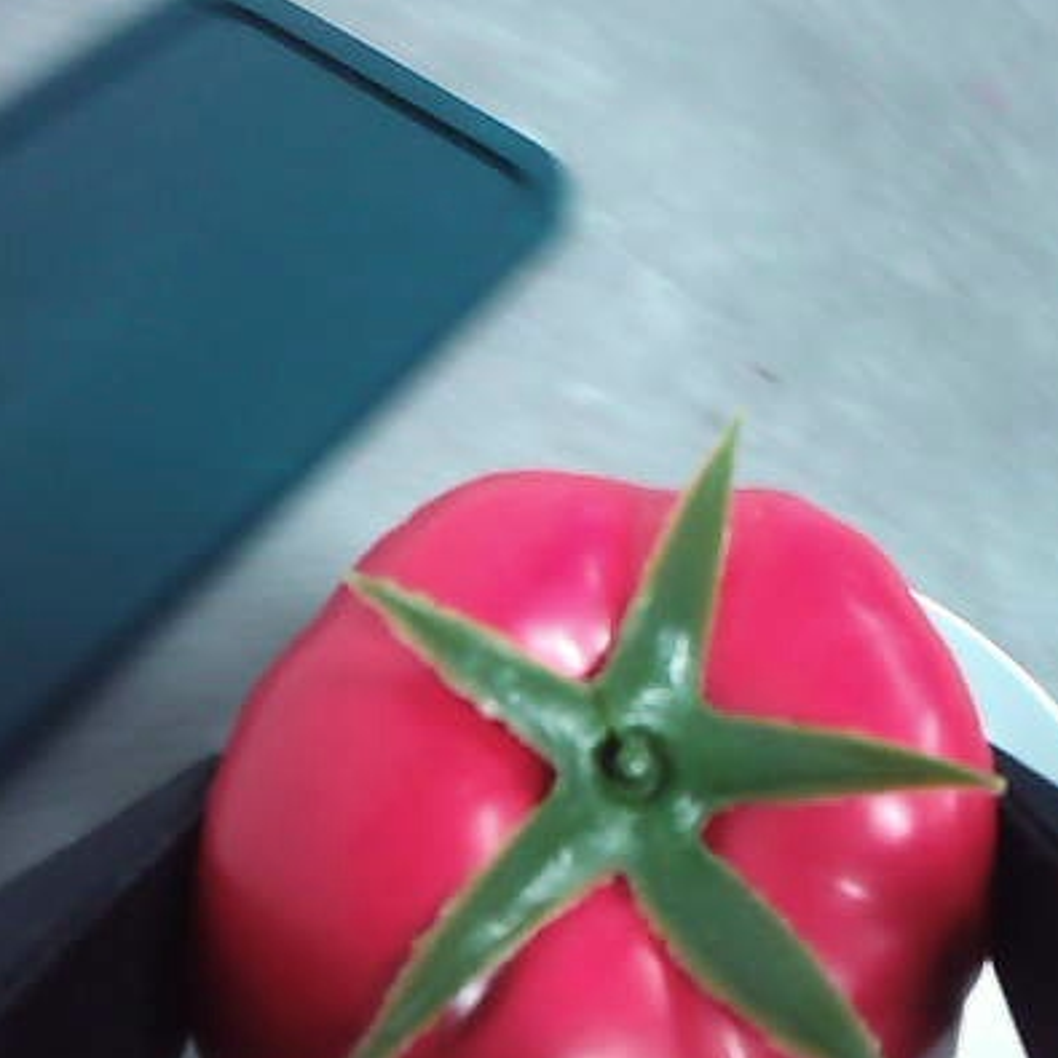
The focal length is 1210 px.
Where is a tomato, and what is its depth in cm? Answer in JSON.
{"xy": [652, 1000], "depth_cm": 9.9}
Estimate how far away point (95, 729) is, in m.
0.276
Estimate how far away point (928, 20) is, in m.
0.455
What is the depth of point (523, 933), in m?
0.099
